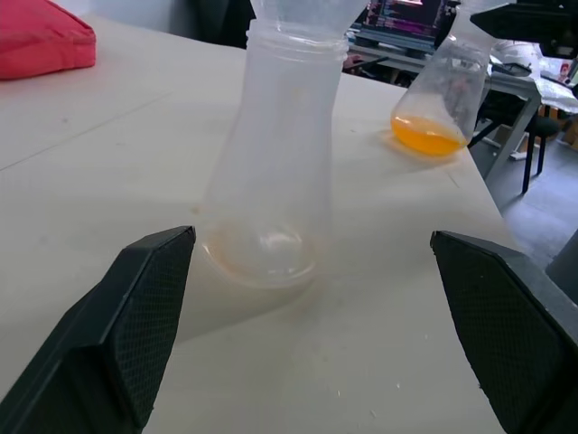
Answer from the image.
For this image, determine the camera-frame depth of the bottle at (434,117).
0.412 m

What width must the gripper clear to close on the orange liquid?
0.036 m

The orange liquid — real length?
0.087 m

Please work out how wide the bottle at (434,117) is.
0.074 m

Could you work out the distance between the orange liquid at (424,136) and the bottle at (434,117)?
0.024 m

